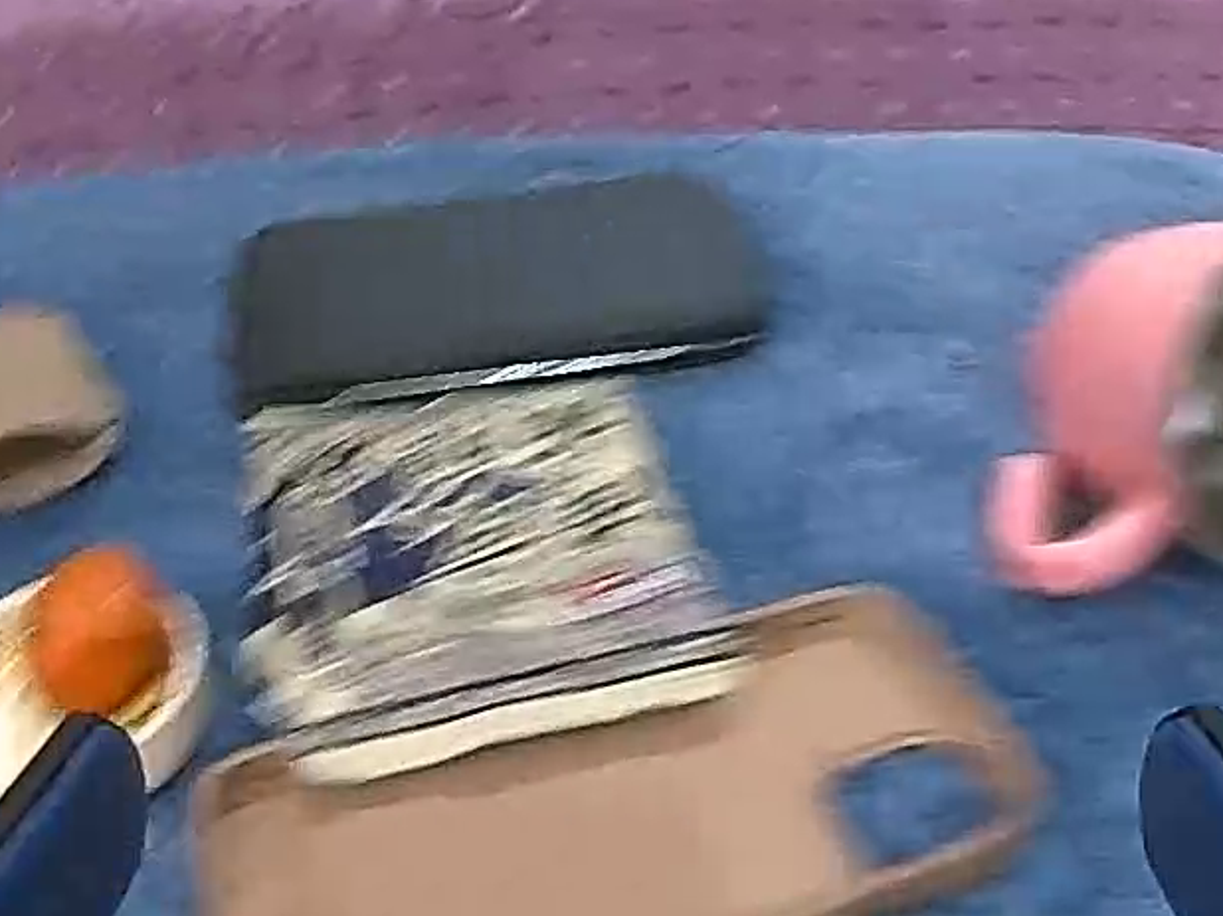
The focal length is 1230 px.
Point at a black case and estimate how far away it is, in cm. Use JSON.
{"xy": [495, 309], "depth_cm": 34.5}
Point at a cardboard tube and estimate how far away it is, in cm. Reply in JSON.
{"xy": [18, 412], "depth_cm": 29.4}
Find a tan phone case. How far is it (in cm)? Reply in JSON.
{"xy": [598, 883], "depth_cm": 20.5}
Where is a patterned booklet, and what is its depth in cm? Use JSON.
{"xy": [470, 566], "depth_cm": 26.4}
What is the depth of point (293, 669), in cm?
23.6
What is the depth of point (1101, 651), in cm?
24.6
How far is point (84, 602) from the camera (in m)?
0.229
